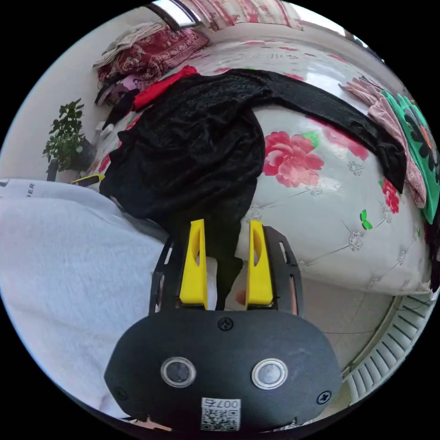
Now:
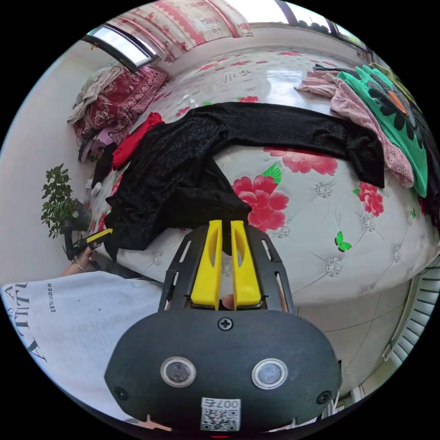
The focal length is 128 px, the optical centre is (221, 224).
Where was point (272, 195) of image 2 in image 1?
[308, 154]
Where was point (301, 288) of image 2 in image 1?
[324, 254]
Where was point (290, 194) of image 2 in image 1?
[326, 160]
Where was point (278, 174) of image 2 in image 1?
[316, 140]
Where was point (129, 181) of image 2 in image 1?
[149, 117]
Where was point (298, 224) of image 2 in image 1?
[330, 188]
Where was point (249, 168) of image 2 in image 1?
[288, 126]
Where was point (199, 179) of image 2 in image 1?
[233, 123]
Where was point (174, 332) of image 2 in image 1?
on the gripper
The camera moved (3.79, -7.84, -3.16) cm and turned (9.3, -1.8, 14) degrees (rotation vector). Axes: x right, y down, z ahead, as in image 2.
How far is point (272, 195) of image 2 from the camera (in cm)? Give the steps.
In image 1: (308, 154)
Lens distortion: too large to triangulate
Depth by eye ≈ 23.5 cm
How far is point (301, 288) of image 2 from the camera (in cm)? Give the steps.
In image 1: (324, 254)
Lens distortion: too large to triangulate
Depth by eye ≈ 17.9 cm
